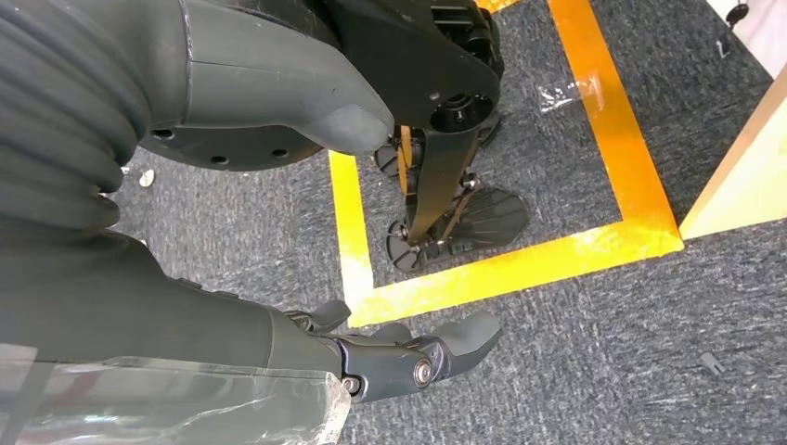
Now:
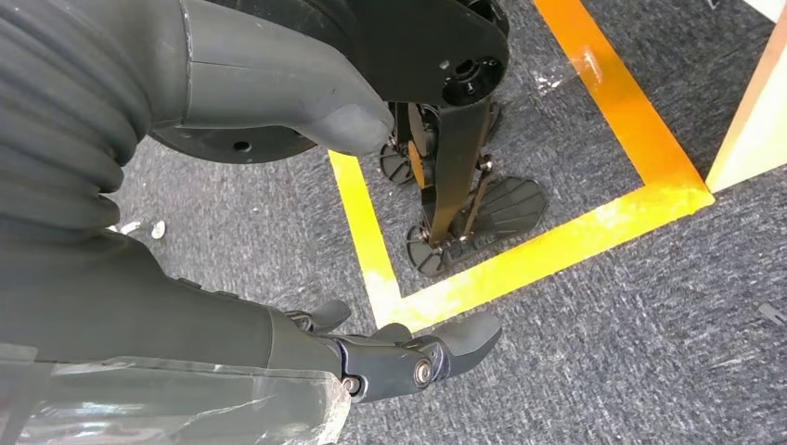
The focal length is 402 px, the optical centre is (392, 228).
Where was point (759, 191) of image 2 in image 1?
[726, 246]
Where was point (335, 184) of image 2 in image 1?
[327, 164]
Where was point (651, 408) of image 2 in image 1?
[586, 431]
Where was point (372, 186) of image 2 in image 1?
[363, 173]
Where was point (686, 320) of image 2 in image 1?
[634, 355]
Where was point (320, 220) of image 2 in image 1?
[308, 197]
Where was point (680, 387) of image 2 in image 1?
[616, 417]
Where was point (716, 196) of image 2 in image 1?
[685, 243]
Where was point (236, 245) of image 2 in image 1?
[221, 207]
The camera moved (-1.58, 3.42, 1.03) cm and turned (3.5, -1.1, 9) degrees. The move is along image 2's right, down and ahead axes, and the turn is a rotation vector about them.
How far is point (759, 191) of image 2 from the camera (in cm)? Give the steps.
Same point in image 1: (726, 246)
Lens distortion: small
Corrected for the turn = (726, 246) rotated by (-3.5, 1.1, -9) degrees = (740, 217)
Parallax in y = 217 - 191 = 26 px
Pixels from centre = 217 - 228 = -11 px
Depth = (focal length * move down - pixels from centre * move ahead) / parallax = (402 * 3.42 - (-11) * 1.03) / 26 = (1374.84 - (-11.33)) / 26 = 1386.17 / 26 = 53.3 cm
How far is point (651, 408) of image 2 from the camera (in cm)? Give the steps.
Same point in image 1: (586, 431)
Lens distortion: small
Corrected for the turn = (586, 431) rotated by (-3.5, 1.1, -9) degrees = (635, 430)
Parallax in y = 430 - 408 = 22 px
Pixels from centre = 430 - 228 = 202 px
Depth = (focal length * move down - pixels from centre * move ahead) / parallax = (402 * 3.42 - 202 * 1.03) / 22 = (1374.84 - 208.06) / 22 = 1166.78 / 22 = 53.0 cm
